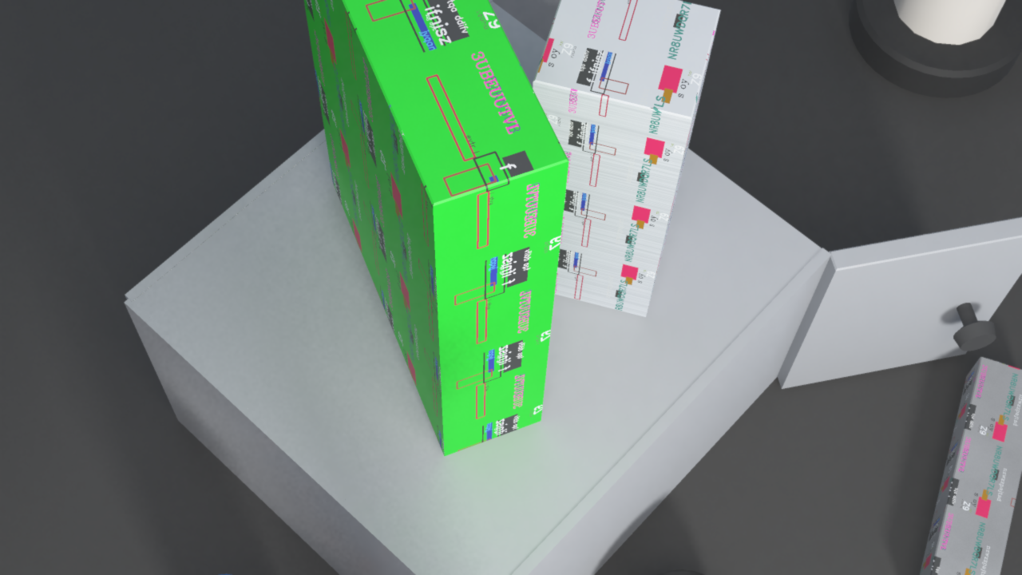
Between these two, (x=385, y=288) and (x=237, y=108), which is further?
(x=237, y=108)

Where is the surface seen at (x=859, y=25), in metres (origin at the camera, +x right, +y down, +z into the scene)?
(0.281, -0.212, 1.177)

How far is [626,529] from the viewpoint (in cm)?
96.8

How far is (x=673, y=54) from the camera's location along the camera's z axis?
27.82 inches

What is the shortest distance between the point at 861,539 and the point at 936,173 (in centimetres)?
31.2

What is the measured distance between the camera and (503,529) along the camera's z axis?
81.0 centimetres

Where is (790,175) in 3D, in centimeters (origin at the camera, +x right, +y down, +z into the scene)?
(21.8, -8.7, 113.8)

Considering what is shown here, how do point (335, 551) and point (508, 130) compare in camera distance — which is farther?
point (335, 551)

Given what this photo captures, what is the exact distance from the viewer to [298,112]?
1.155m

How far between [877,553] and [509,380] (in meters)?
0.363

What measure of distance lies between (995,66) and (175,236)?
65.1 cm

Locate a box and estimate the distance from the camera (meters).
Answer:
(447, 199), 0.587 meters

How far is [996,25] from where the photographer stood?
116.8 cm

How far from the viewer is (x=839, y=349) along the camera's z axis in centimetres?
100.6

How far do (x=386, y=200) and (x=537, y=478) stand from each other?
8.07 inches

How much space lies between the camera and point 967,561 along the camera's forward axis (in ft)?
3.144

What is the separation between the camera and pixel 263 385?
0.847 m
